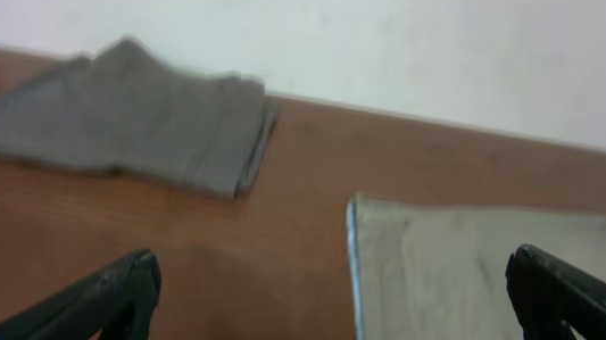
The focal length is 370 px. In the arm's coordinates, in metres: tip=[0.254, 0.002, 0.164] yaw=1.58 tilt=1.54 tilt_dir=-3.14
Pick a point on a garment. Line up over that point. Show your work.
Garment: at (113, 113)
Going straight down, the gripper lands: below the picture
Gap right in the picture: about -0.235 m
Gap up in the picture: about 0.324 m
Picture right, in the arm's axes = (cos(yaw), sin(yaw)) = (cos(1.58), sin(1.58)) = (-0.009, 1.000)
Picture up, in the arm's axes = (-sin(yaw), cos(yaw)) = (-1.000, -0.009)
Move = gap right * picture right + gap up * picture up = -0.235 * (-0.009, 1.000) + 0.324 * (-1.000, -0.009) = (-0.322, -0.238) m
Target = tip + move = (0.254, 0.002) + (-0.322, -0.238) = (-0.068, -0.236) m
Length of the move = sqrt((-0.322)^2 + (-0.238)^2) = 0.400 m
Lined up already (within 0.02 m)? 0.400 >= 0.02, so no
